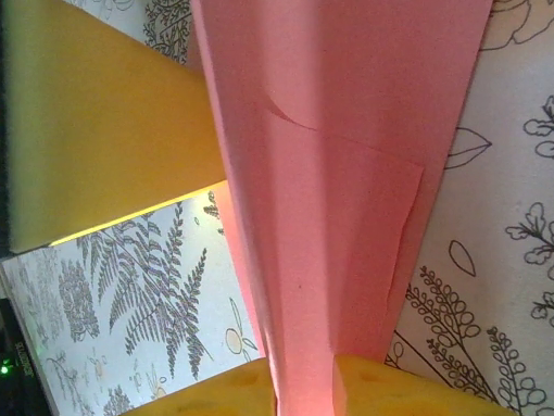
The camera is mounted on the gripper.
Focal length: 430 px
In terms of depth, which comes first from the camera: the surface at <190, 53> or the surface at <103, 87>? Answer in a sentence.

The surface at <103, 87> is nearer.

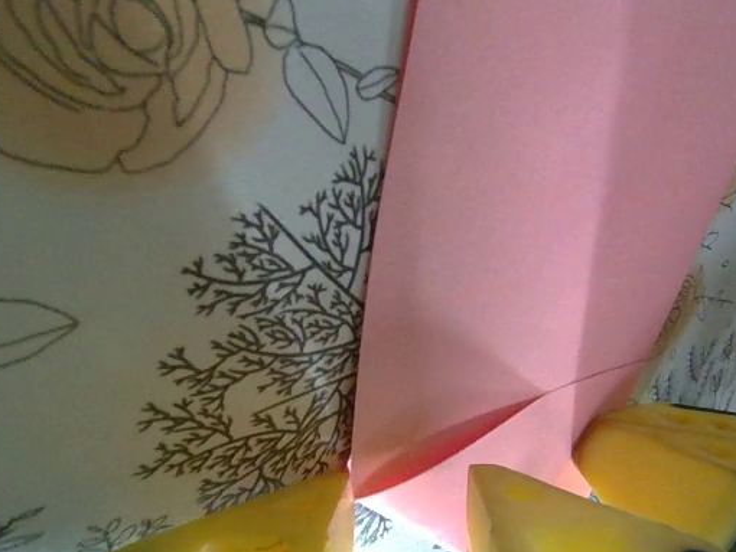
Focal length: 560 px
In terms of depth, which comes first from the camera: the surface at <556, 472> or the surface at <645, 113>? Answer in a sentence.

The surface at <645, 113> is nearer.

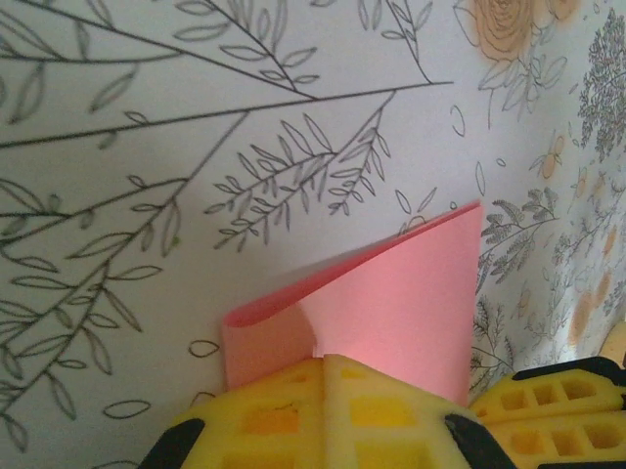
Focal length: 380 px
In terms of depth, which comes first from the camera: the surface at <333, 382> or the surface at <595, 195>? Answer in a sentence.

The surface at <333, 382> is nearer.

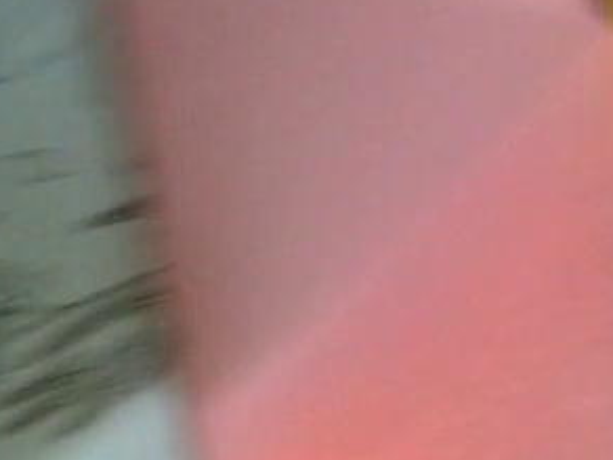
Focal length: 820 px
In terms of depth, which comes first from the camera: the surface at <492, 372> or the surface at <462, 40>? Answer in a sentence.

The surface at <462, 40> is nearer.

